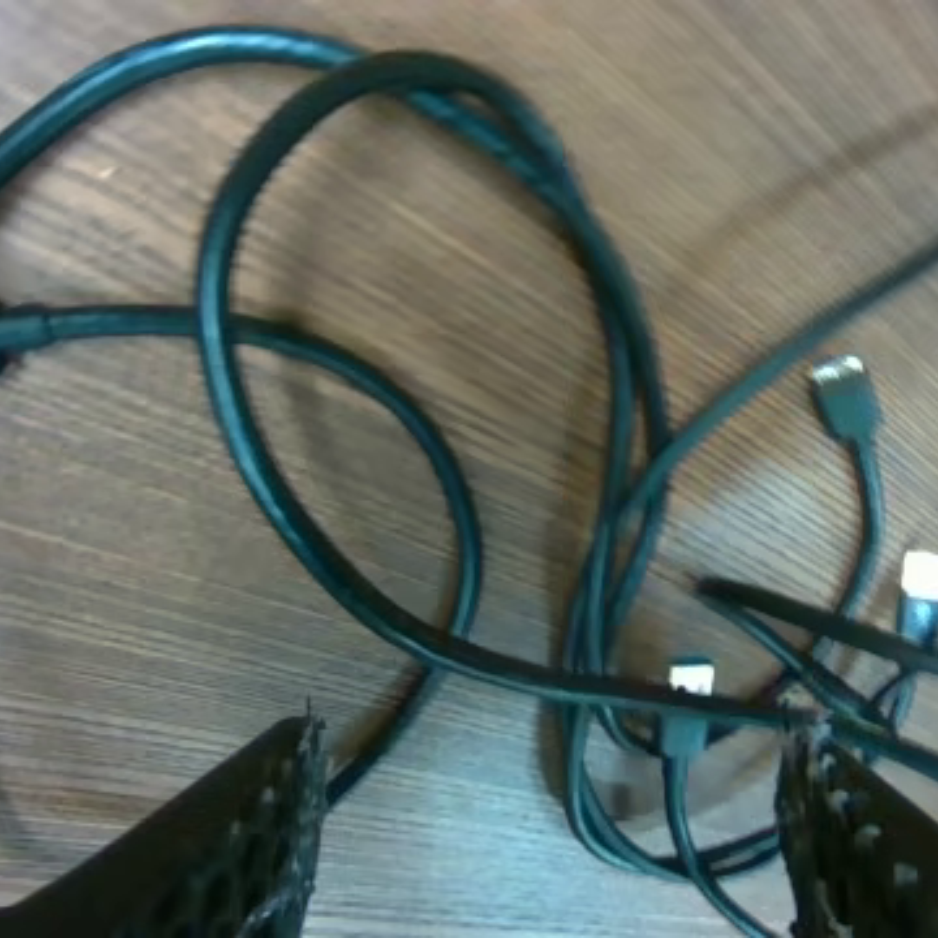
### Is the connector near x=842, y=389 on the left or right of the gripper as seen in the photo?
Right for the connector near x=842, y=389.

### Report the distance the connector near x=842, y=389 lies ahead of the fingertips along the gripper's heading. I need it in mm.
Close to 146 mm.

